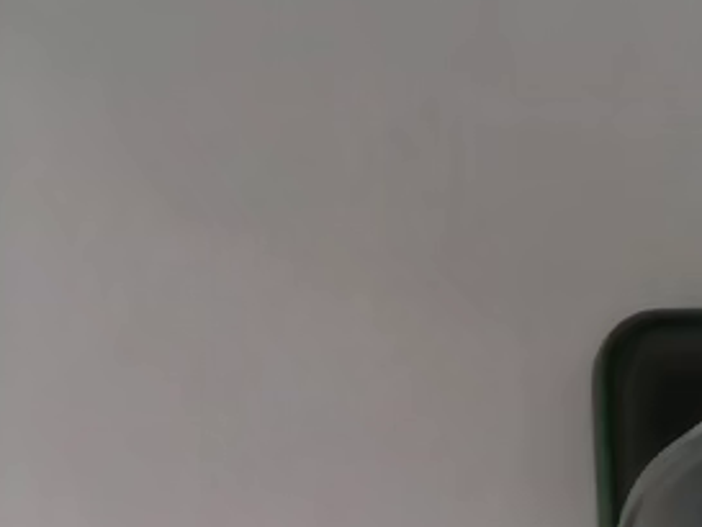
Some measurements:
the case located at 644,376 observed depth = 9.8 in
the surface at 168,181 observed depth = 10.5 in
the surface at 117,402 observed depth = 10.2 in
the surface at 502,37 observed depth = 10.7 in
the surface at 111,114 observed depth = 10.6 in
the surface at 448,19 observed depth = 10.7 in
